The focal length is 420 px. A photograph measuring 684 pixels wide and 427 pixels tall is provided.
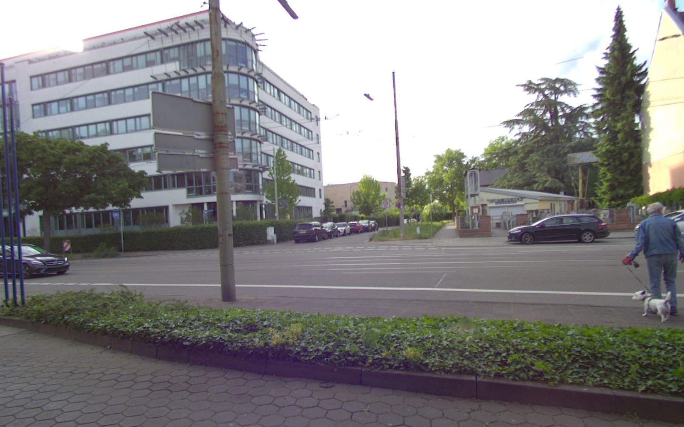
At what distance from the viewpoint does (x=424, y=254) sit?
64.5 ft

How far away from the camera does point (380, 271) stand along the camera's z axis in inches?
553

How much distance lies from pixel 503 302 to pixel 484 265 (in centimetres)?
580

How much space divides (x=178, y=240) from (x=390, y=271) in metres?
23.1

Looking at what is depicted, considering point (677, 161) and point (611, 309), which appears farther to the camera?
point (677, 161)

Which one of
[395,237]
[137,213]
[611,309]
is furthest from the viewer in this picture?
[137,213]

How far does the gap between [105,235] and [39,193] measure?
12543 mm

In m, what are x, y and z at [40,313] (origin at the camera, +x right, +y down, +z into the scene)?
(-5.00, 1.61, 6.61)

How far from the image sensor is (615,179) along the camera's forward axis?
40919 millimetres

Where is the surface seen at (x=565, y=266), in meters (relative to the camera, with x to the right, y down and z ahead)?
(6.61, 1.55, 12.97)

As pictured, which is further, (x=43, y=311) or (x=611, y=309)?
(x=611, y=309)

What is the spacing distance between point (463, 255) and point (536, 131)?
6537 cm

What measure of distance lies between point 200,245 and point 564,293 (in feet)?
89.4

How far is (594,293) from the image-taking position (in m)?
9.14

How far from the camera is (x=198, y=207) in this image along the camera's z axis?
4141 cm

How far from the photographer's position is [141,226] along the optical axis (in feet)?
128

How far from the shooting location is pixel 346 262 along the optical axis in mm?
17589

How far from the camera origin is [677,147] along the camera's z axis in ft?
108

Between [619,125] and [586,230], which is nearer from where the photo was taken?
[586,230]

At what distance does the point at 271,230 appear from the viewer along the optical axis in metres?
34.1

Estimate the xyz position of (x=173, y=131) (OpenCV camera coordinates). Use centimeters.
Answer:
(-355, -167, 868)

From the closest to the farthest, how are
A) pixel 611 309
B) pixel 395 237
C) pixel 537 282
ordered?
pixel 611 309 → pixel 537 282 → pixel 395 237

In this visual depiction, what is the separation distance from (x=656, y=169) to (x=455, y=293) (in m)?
35.9
